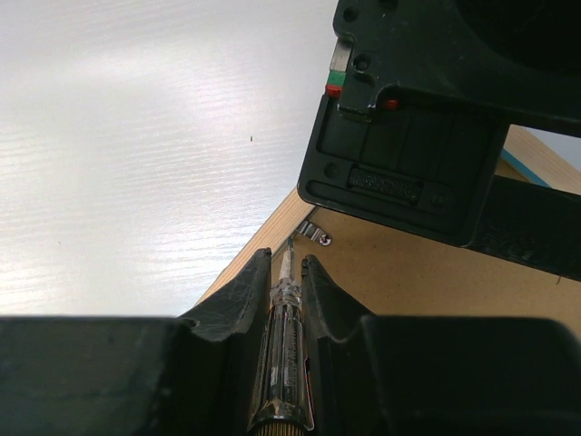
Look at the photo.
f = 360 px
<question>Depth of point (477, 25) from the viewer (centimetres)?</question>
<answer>7.0 cm.</answer>
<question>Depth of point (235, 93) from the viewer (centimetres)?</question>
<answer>20.6 cm.</answer>
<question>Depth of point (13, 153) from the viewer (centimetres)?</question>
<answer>21.9 cm.</answer>
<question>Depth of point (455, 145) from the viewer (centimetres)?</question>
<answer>9.4 cm.</answer>
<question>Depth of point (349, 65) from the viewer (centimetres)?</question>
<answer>8.6 cm.</answer>
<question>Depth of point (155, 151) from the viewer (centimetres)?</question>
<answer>21.0 cm.</answer>
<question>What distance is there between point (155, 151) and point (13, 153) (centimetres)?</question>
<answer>Roughly 9.3 cm in a straight line.</answer>
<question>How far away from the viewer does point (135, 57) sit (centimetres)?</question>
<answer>About 21.2 cm from the camera.</answer>
